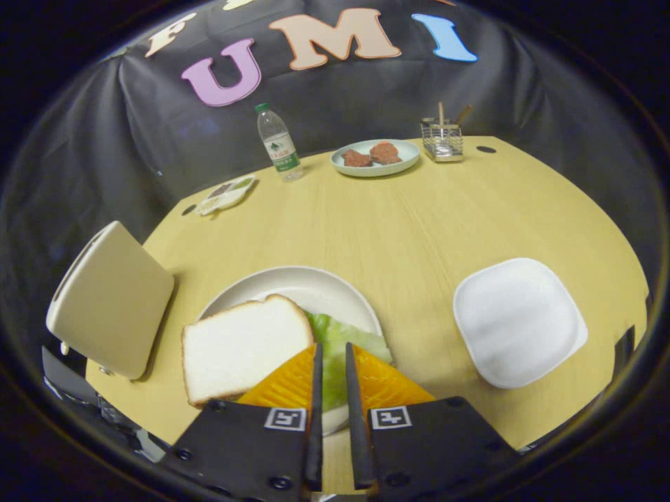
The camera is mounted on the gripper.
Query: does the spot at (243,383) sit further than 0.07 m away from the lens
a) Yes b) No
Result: a) Yes
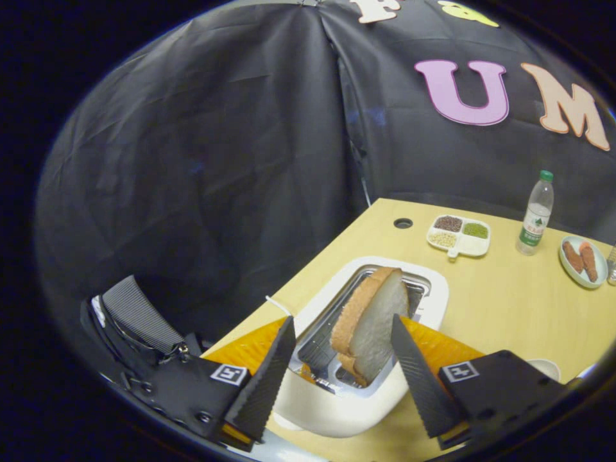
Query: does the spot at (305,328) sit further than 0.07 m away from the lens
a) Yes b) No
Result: a) Yes
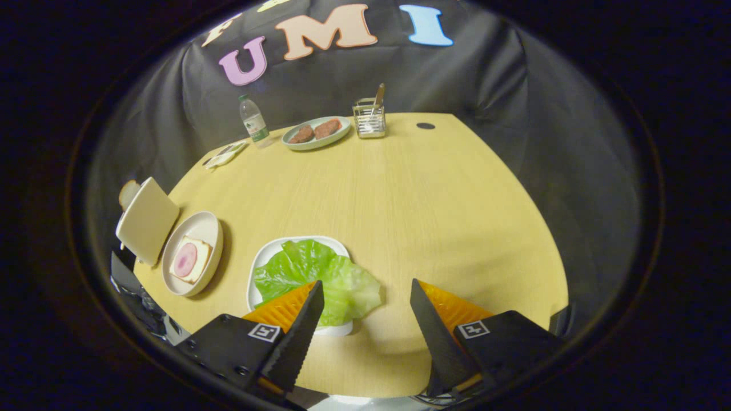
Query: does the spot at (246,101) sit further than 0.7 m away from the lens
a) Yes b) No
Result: b) No
